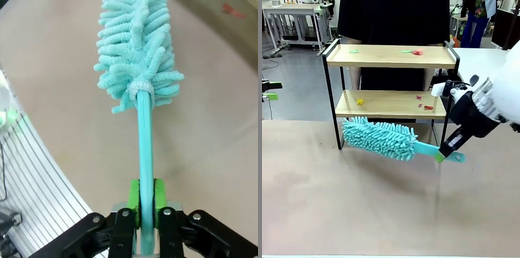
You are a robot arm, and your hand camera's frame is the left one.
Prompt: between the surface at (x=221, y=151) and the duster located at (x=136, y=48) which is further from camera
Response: the surface at (x=221, y=151)

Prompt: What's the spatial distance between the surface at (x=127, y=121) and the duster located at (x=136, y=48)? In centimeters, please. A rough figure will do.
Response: roughly 21 centimeters

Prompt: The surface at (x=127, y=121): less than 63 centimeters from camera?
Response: yes

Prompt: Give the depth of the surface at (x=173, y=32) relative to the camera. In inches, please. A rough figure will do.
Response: roughly 13 inches

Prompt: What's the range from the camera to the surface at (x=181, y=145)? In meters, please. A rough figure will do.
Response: roughly 0.31 meters

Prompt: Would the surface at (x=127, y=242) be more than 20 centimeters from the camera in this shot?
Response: no

